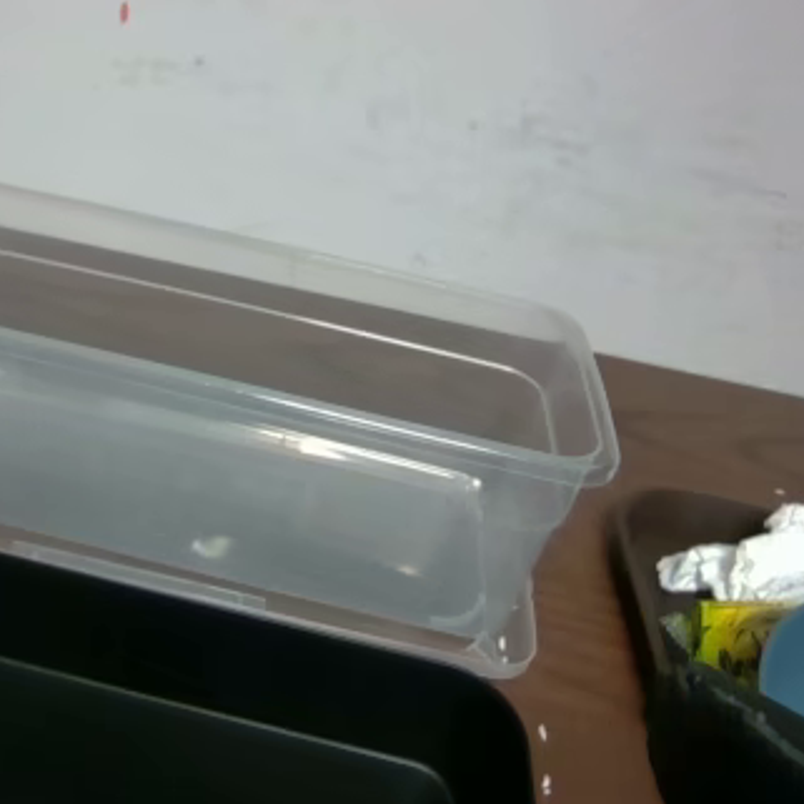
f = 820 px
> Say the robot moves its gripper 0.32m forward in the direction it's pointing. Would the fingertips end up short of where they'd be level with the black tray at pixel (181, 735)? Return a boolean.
false
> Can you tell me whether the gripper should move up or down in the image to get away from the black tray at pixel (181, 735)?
up
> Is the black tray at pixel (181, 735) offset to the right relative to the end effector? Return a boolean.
false
